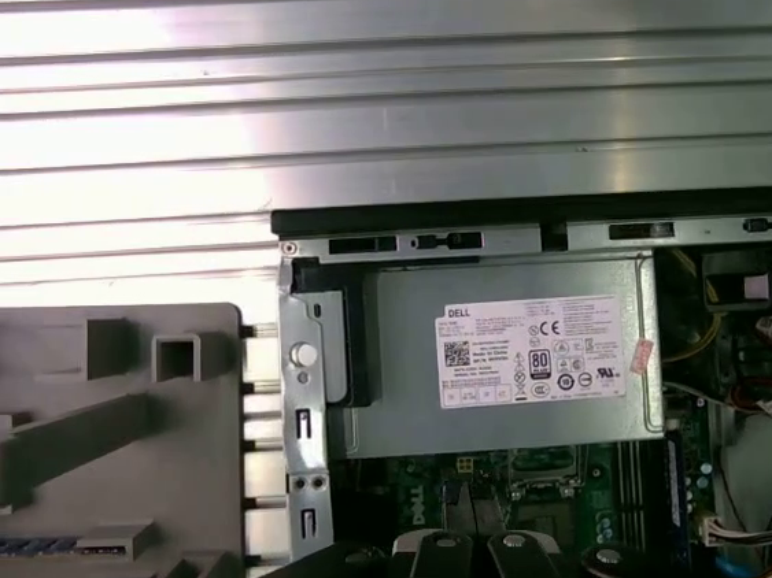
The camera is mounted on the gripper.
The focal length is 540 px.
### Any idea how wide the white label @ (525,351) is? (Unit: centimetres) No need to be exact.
It measures about 4 centimetres.

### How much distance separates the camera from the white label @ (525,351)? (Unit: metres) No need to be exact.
0.22 metres from the camera.

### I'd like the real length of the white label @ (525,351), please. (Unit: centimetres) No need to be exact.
Around 8 centimetres, longest side.

